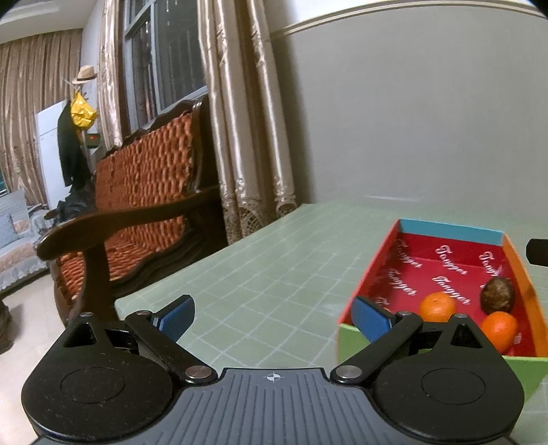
> Can you tell how far the spot at pixel 390,159 is from the camera? No need to be exact. Say it as you would aloud.
five hundred sixty millimetres
> Which is the closer of the two, the spot at pixel 193,27 or the spot at pixel 222,393?
the spot at pixel 222,393
> Depth to the spot at pixel 320,61, please. No need to be exact. Say it as you would aloud.
five hundred seventy millimetres
> which is nearer, the spot at pixel 64,322 or the spot at pixel 385,258
the spot at pixel 385,258
